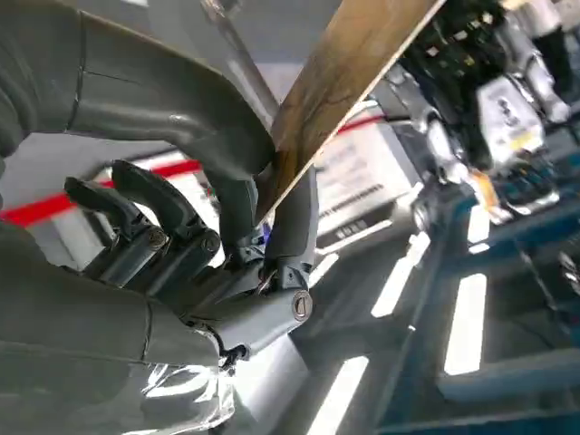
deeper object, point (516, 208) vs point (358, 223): point (358, 223)
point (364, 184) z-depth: 7.92 m
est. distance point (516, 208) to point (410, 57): 0.93 m
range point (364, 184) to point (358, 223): 0.82 m
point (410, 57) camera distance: 1.99 m
